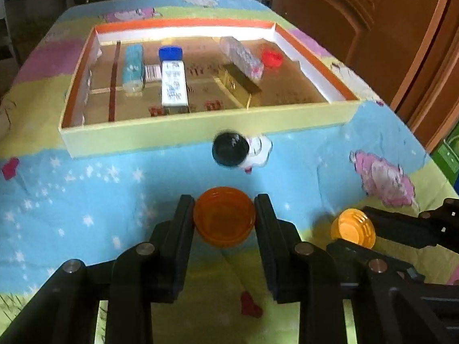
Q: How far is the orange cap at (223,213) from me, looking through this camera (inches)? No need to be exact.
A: Approx. 5 inches.
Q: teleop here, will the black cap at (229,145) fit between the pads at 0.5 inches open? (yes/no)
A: No.
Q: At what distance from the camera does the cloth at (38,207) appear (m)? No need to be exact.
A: Approx. 0.14 meters.
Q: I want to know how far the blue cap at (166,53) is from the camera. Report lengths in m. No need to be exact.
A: Approx. 0.28 meters.
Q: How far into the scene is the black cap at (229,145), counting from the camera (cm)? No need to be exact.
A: Approx. 20 centimeters.
